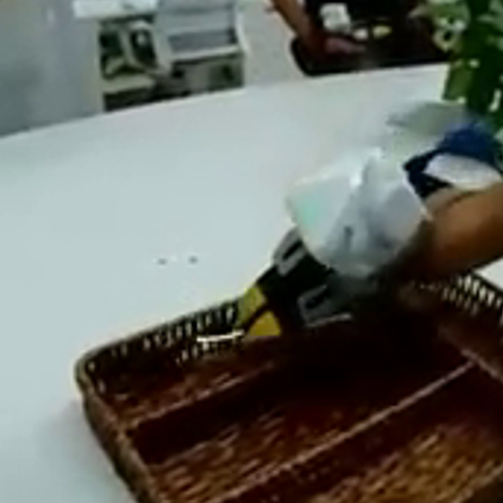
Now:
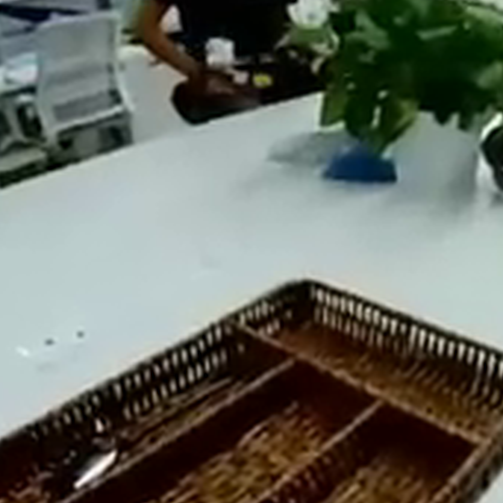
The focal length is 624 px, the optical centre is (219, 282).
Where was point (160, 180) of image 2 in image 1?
[274, 125]
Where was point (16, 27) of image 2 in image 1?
out of view
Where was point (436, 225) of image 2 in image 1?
out of view
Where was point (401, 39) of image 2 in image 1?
out of view
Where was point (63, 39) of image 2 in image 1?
out of view
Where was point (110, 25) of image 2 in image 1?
out of view
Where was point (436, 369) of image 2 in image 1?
out of view
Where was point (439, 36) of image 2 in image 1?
out of view
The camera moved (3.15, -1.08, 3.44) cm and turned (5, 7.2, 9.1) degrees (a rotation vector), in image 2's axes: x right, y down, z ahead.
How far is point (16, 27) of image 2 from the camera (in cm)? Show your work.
Match in image 1: out of view, so can't triangulate
Depth by eye: about 432.7 cm
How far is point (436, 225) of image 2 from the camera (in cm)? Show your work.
Match in image 1: out of view, so can't triangulate
Depth by eye: about 78.6 cm
